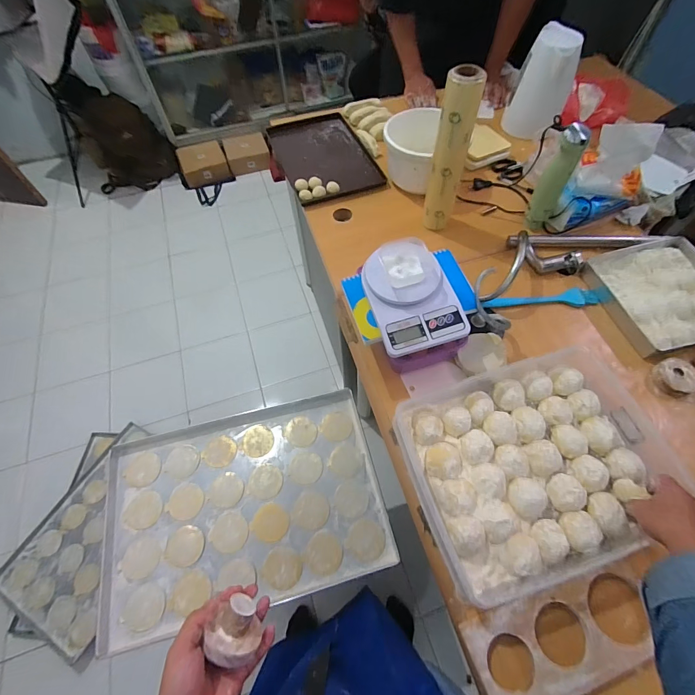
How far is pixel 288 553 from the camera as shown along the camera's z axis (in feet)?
2.468

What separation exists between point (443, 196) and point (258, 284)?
1219mm

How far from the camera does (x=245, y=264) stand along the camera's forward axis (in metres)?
1.854

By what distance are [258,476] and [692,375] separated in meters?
0.878

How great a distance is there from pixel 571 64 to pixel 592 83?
1.022ft

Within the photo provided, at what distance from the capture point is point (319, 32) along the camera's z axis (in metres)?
2.067

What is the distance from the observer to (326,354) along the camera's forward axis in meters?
1.536

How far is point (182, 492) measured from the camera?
82.3cm

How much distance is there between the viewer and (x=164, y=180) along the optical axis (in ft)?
7.106

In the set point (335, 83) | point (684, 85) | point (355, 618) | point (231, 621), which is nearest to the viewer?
point (231, 621)

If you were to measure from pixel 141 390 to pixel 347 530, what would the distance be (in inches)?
45.03

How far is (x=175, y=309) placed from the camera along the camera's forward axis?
5.511ft

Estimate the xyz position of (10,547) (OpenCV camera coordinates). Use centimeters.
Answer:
(-113.2, 67.2, 118.1)

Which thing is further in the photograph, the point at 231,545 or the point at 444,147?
the point at 231,545

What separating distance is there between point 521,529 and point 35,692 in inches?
55.15

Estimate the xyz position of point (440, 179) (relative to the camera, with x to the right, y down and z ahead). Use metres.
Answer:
(0.195, -0.352, 0.735)

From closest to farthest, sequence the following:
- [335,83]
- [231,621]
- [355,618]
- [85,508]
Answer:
1. [231,621]
2. [355,618]
3. [85,508]
4. [335,83]

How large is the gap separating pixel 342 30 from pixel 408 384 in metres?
2.460

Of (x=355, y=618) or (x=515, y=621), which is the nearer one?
(x=515, y=621)

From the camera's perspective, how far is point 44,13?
4.635ft

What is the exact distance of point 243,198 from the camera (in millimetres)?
2073

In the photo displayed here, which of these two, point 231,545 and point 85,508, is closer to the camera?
point 231,545

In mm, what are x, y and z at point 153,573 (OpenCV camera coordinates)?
(-407, 474, 736)
